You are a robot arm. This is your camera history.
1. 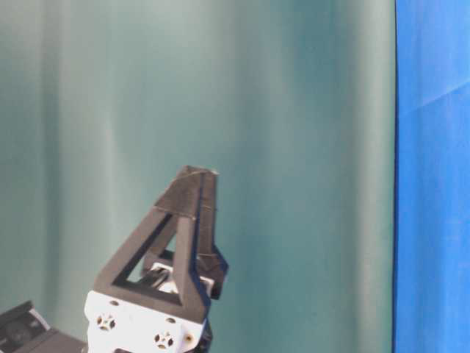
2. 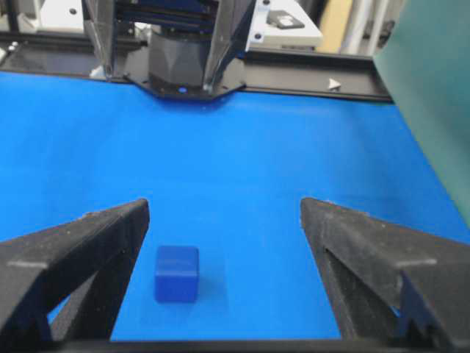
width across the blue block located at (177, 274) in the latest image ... 37 mm
